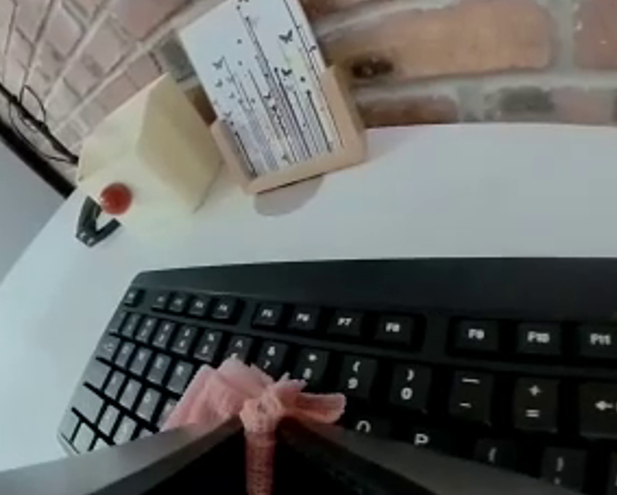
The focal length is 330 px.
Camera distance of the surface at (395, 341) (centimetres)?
11.3 centimetres
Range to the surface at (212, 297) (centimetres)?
17.0 centimetres
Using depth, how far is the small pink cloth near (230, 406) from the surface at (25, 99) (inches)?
34.1 inches
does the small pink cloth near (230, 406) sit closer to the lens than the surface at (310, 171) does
yes
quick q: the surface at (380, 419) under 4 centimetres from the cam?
no
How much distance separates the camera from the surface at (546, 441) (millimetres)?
75 millimetres
